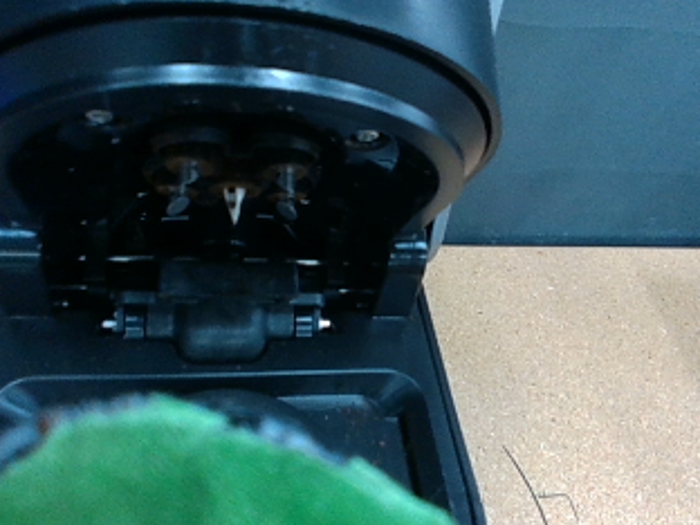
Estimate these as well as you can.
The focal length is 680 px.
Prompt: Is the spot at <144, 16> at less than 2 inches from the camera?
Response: no

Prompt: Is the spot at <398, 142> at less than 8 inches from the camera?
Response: yes

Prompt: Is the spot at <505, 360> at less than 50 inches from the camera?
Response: yes

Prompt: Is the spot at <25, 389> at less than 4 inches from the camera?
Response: no

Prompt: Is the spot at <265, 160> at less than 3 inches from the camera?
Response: no

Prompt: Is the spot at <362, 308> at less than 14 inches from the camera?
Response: yes

